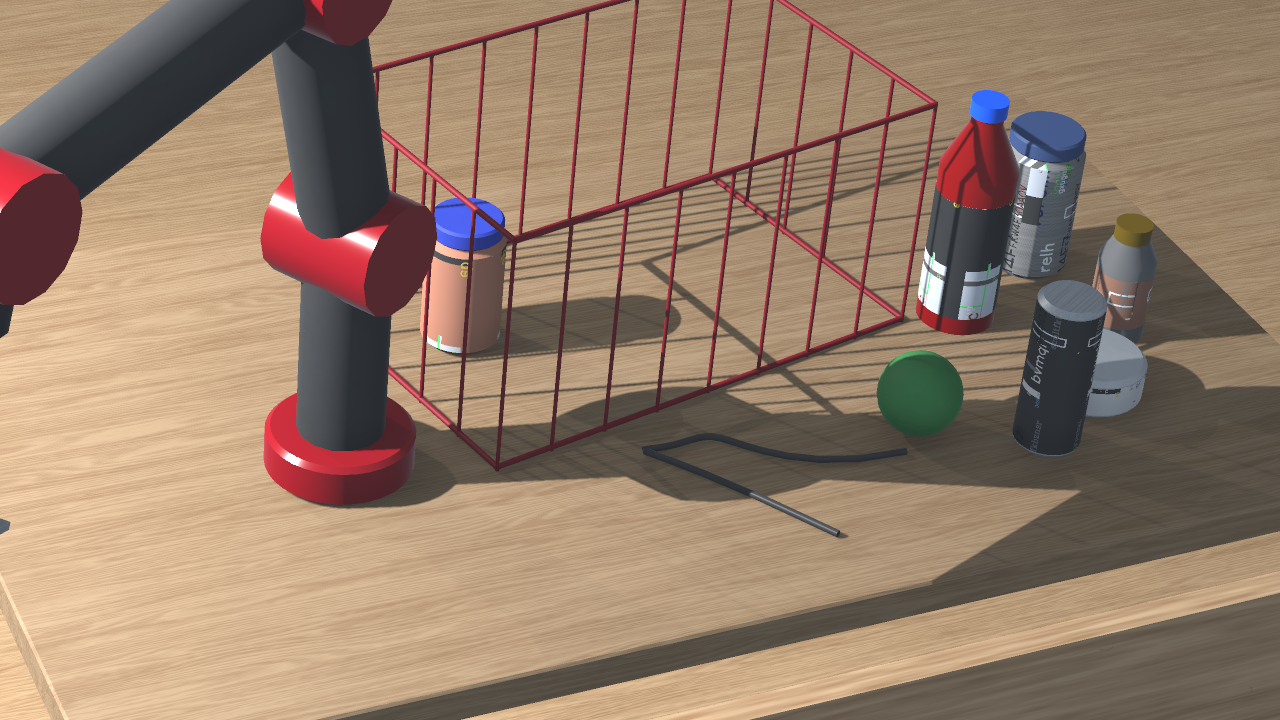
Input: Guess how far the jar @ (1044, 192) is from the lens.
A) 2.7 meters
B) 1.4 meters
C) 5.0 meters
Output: A
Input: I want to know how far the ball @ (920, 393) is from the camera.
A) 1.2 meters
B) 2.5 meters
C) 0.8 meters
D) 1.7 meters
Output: B
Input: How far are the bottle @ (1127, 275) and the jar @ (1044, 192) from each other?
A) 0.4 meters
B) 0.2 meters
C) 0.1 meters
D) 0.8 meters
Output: C
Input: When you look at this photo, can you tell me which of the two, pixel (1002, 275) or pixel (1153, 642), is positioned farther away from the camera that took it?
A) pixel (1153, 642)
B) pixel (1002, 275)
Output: B
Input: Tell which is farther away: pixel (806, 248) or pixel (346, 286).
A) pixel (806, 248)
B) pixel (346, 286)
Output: A
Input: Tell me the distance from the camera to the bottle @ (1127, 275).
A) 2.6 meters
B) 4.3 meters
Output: A
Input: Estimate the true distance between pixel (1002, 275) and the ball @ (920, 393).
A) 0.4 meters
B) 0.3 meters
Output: B
